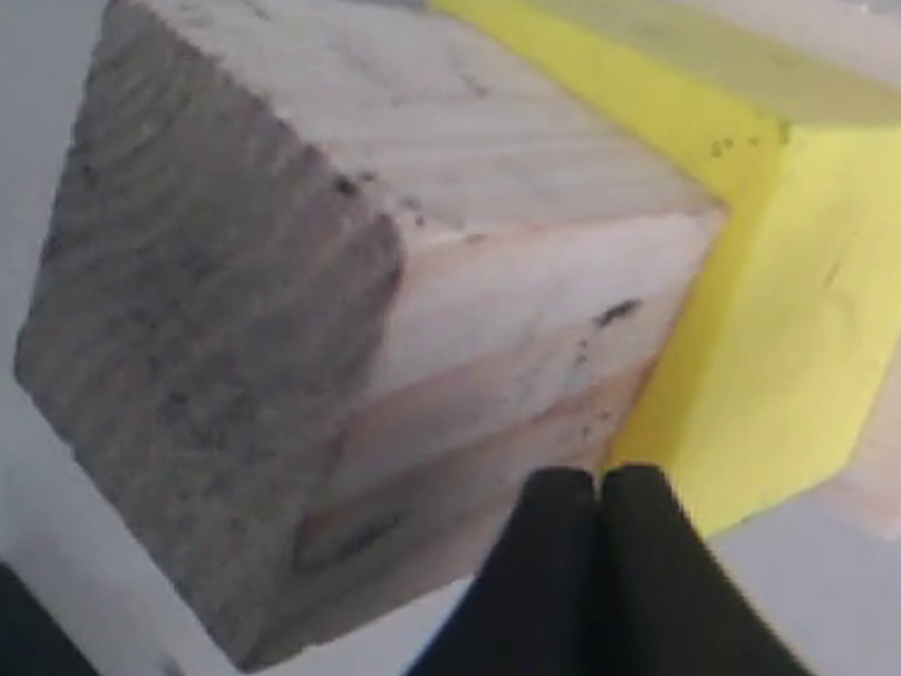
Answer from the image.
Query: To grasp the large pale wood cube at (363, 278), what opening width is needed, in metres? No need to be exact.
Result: 0.07 metres
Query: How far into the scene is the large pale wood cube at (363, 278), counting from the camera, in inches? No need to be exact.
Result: 4 inches
